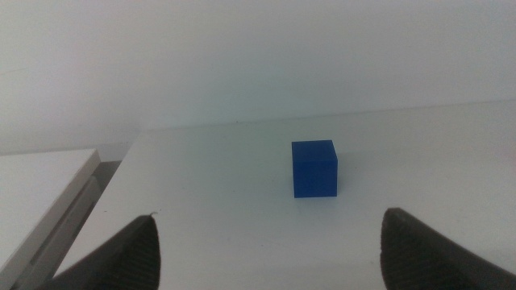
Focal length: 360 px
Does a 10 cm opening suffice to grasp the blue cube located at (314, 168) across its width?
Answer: yes
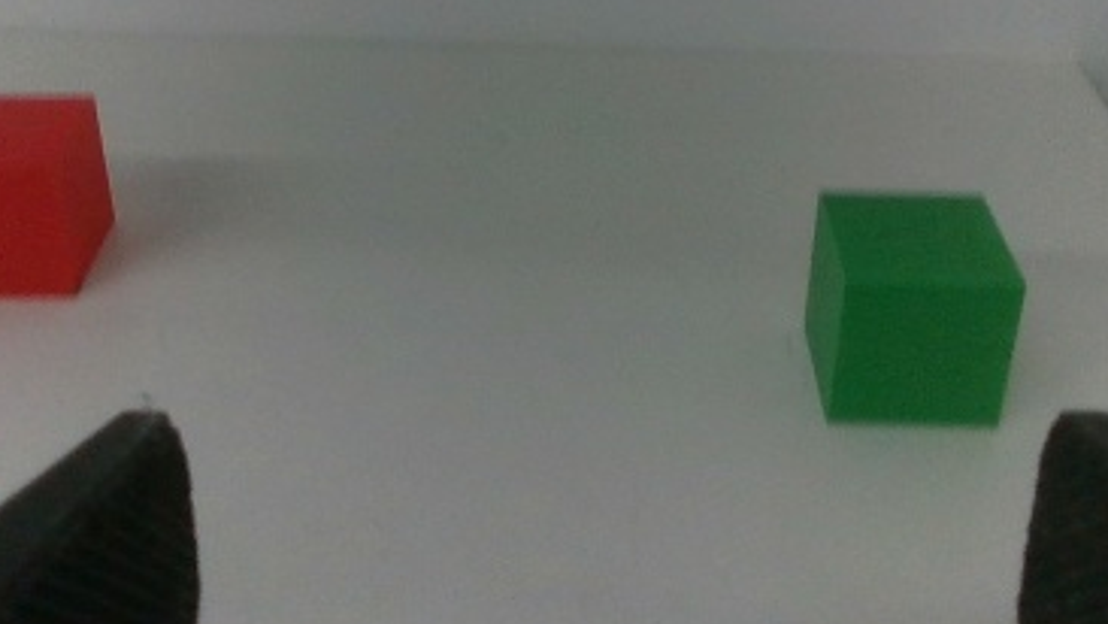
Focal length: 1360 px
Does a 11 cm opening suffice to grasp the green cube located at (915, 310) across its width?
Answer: yes
